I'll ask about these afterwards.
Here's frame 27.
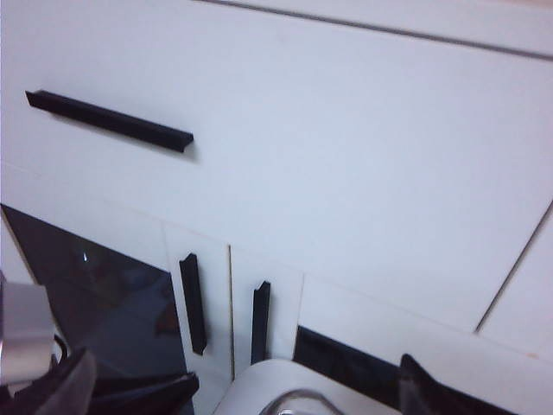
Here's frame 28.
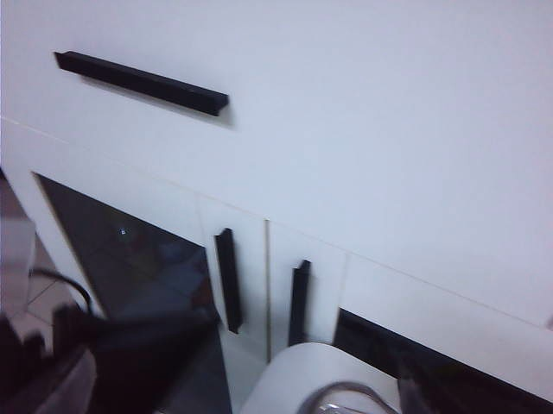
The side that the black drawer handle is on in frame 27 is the left.
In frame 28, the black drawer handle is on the left.
